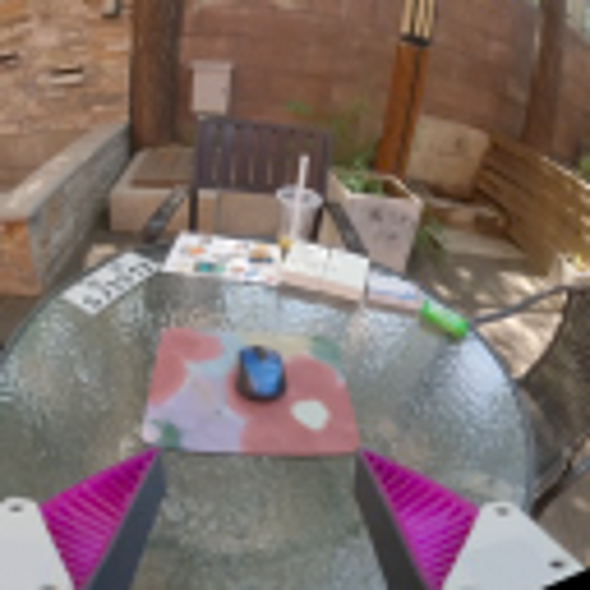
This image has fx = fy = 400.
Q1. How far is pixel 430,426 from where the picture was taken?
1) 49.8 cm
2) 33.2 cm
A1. 1

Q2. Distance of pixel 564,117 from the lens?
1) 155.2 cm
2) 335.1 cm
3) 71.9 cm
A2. 2

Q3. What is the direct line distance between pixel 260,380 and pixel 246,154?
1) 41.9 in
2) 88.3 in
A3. 1

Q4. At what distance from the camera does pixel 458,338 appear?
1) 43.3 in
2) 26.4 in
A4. 2

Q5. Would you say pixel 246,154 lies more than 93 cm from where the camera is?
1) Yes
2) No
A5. 1

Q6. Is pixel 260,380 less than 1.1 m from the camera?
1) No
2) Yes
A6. 2

